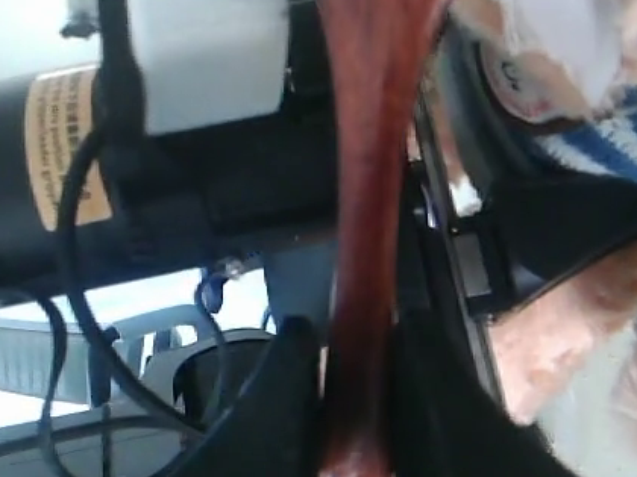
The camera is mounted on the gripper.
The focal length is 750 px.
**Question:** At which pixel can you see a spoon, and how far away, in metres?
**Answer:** (x=372, y=67), 0.108 m

